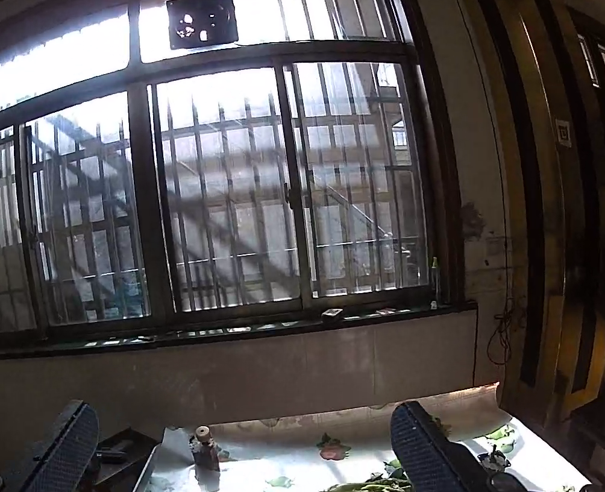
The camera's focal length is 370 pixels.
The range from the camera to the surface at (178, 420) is 1382 millimeters.
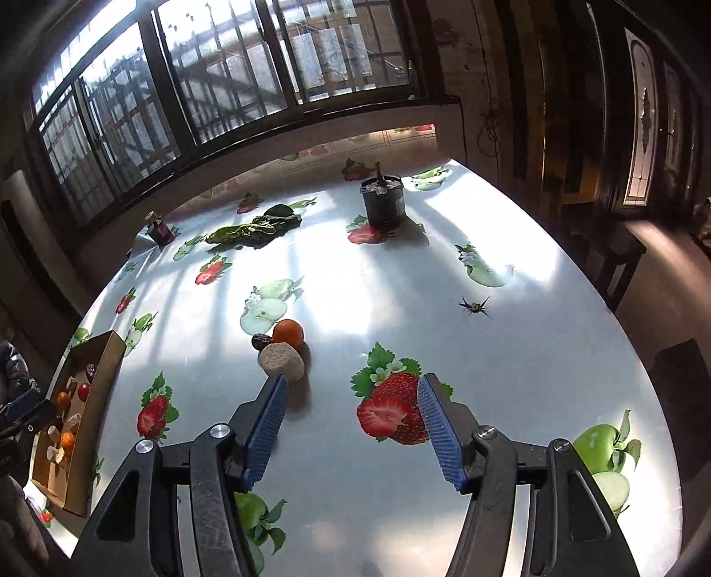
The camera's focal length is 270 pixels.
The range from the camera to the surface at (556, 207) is 960 millimeters.
